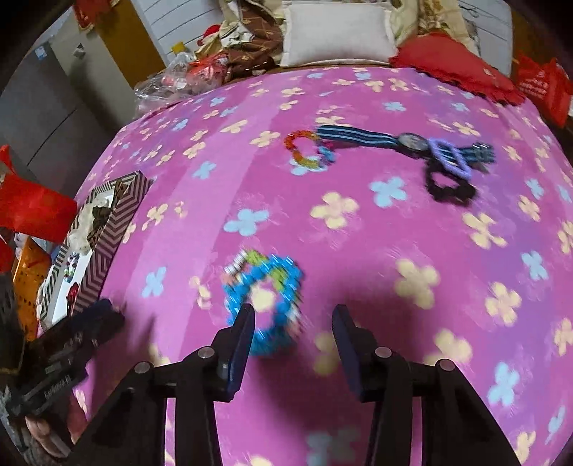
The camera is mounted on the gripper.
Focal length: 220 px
At what distance from the camera does point x=356, y=427 appear (inches)? Roughly is fine.
Approximately 4 in.
How do point x=301, y=356 and point x=350, y=367 compare, which is closer to the camera?
Point x=350, y=367.
For this image, determine the depth of point x=441, y=112. I need it in inches. Roughly is fine.
Approximately 10 in.
How far is point x=409, y=327 from where the picture was taken (inches)? Roughly is fine.
Approximately 5 in.
I'd like the distance from the camera to point x=446, y=250. I need it in inches. Roughly is fine.
Approximately 6 in.
What's the z-distance of point x=240, y=107 from the camera (inches)? Roughly is fine.
Approximately 15 in.
Can you measure point x=409, y=327 to point x=301, y=356 (inches)? Roughly is fine.
Approximately 3 in.
